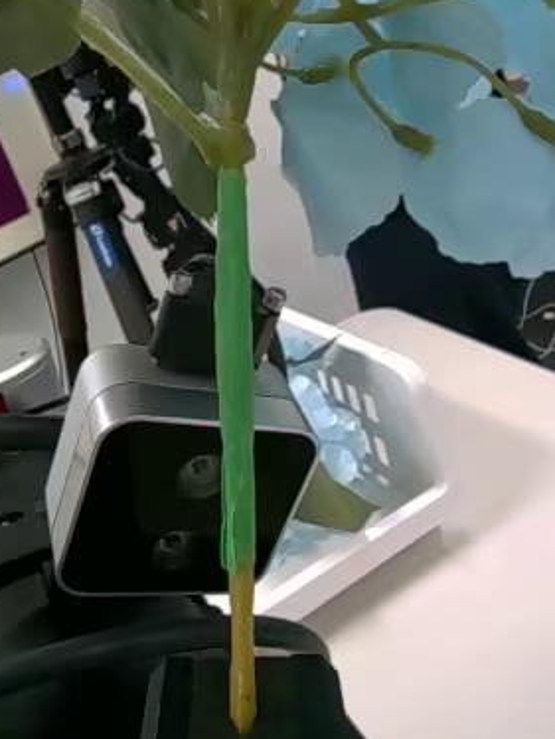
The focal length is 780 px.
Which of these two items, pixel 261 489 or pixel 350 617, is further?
pixel 350 617

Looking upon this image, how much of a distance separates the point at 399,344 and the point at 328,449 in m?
0.313

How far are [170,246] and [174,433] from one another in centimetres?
81.5

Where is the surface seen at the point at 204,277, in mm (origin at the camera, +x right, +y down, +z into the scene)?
(-12, -16, 131)

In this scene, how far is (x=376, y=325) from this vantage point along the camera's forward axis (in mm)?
906

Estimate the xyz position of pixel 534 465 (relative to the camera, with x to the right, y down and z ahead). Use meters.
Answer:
(0.191, 0.070, 0.601)

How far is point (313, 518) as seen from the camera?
540 mm

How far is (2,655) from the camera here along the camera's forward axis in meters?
0.163

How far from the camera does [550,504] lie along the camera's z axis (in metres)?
0.561

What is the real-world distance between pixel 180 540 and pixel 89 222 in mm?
848

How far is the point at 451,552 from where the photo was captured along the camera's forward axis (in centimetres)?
55.4

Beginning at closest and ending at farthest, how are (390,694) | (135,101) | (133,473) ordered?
(133,473)
(390,694)
(135,101)

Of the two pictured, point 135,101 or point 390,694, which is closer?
point 390,694

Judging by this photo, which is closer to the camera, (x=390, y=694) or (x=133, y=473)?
(x=133, y=473)

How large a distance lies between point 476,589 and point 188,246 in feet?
1.792

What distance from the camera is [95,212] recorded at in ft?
3.068

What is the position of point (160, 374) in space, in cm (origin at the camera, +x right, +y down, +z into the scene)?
(-2.0, 0.1, 13.5)

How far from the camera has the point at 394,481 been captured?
61.1 cm

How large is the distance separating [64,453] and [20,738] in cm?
5.0

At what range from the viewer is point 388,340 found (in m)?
0.861

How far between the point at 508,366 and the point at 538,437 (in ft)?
0.382

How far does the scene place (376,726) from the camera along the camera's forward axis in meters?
0.457

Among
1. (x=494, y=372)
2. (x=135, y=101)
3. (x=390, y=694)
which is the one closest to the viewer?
(x=390, y=694)
